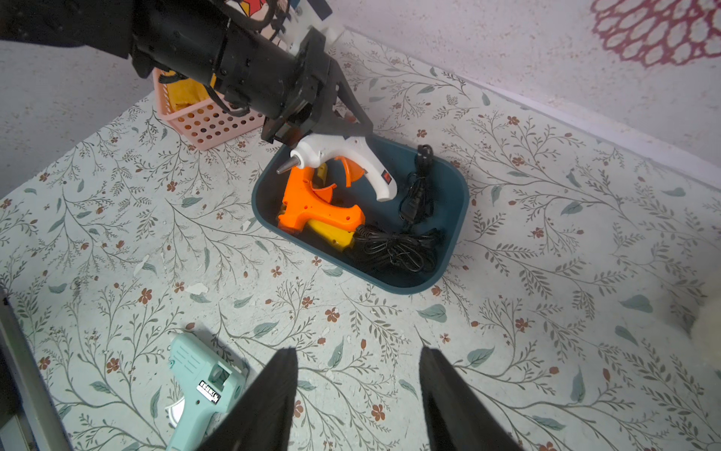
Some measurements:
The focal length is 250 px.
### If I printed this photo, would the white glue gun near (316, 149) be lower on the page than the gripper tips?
No

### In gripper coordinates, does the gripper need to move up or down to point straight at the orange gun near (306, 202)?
down

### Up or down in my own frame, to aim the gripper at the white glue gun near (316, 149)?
up

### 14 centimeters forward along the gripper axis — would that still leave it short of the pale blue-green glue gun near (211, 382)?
No

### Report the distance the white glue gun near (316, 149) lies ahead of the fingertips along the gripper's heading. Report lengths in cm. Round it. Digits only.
18

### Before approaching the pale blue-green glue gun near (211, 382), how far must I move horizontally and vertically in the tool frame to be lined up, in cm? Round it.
left 16, down 18

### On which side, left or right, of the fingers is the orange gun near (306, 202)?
left

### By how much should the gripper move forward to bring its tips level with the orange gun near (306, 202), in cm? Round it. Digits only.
24

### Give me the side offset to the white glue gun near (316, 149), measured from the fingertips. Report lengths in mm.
left 41

